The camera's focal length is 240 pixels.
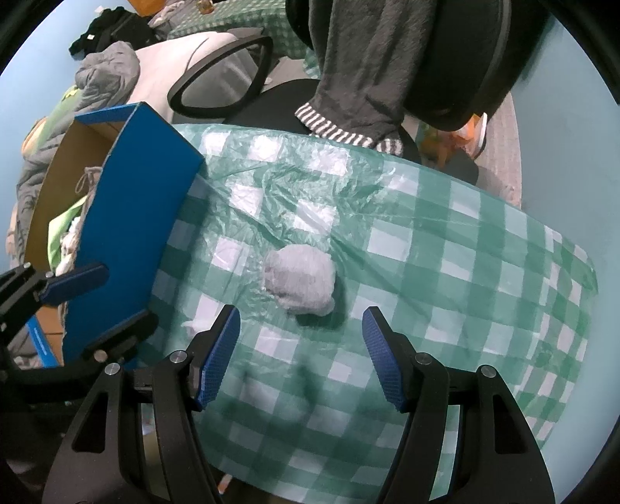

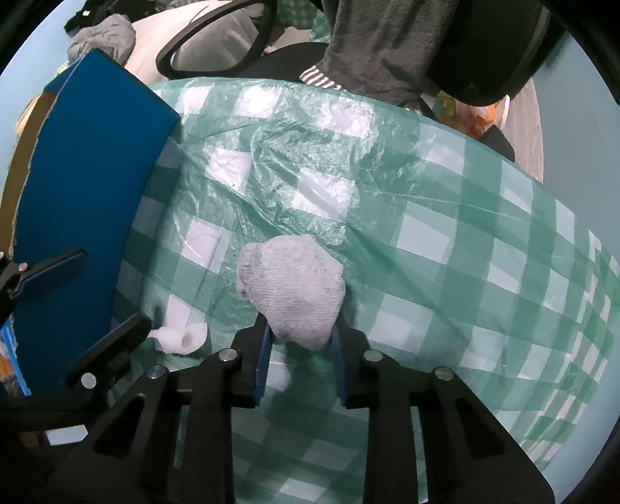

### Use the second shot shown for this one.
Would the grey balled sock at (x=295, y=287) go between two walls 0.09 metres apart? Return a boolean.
True

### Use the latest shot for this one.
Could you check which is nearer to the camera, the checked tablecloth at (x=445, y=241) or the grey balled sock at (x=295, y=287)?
The grey balled sock

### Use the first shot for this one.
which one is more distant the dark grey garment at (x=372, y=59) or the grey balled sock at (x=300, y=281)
The dark grey garment

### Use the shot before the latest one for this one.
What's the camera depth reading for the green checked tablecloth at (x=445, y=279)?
About 0.181 metres

